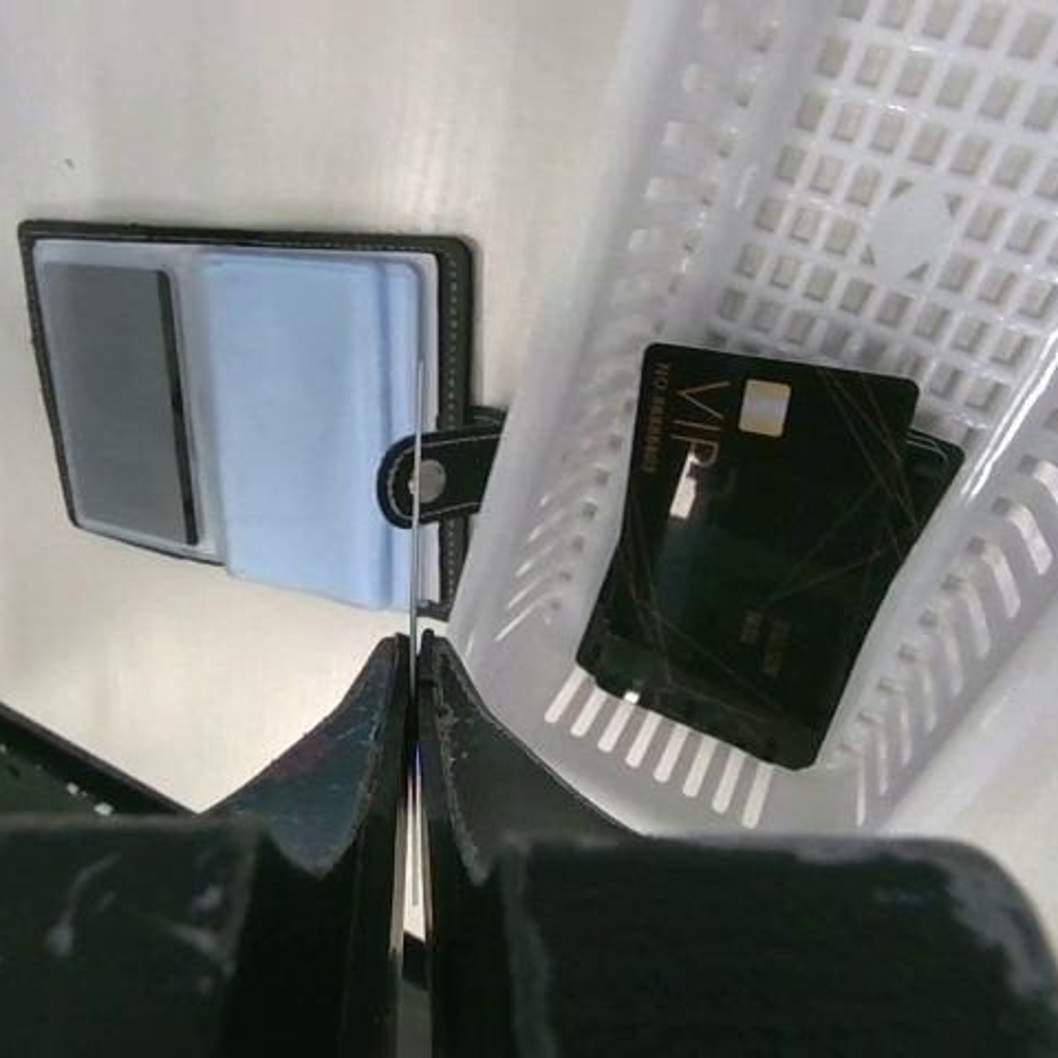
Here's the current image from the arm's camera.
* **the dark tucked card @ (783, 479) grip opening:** 2.2 in.
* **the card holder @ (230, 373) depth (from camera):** 9.6 in.
